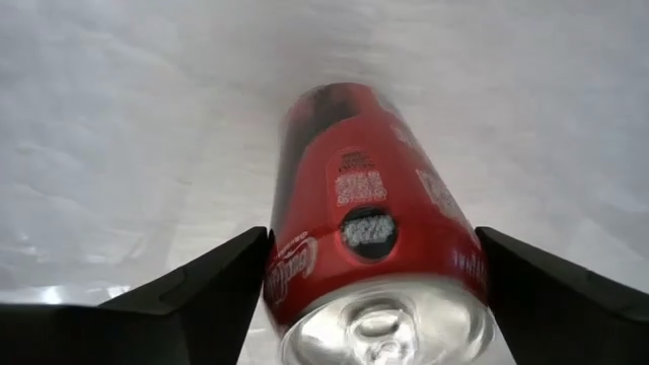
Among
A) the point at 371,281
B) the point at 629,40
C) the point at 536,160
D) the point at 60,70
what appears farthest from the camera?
the point at 536,160

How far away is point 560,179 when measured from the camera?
23.4 centimetres

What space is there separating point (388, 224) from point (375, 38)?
110 millimetres

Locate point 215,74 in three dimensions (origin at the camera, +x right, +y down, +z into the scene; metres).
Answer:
(-0.054, -0.054, 0.158)

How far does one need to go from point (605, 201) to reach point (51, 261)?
1.288ft

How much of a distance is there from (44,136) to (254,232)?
0.137 metres

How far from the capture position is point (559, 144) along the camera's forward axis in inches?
8.50

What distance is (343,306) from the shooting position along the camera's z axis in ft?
0.290

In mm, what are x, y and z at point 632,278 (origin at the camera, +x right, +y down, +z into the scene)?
(303, 92, 323)

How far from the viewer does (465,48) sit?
0.171 m

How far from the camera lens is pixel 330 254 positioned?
3.55 inches

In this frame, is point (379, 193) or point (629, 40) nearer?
point (379, 193)

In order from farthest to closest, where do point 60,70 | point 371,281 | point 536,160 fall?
1. point 536,160
2. point 60,70
3. point 371,281

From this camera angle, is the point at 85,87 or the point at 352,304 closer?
the point at 352,304

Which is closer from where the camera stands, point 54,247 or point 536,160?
point 54,247

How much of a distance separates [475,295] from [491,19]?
0.472 feet

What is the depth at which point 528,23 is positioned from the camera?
16.9 centimetres

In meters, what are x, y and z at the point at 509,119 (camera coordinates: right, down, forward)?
(0.111, -0.041, 0.199)

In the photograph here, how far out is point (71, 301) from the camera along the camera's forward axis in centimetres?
21.9

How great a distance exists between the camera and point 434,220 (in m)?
0.091

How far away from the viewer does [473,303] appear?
90 mm

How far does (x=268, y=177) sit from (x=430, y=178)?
109 mm
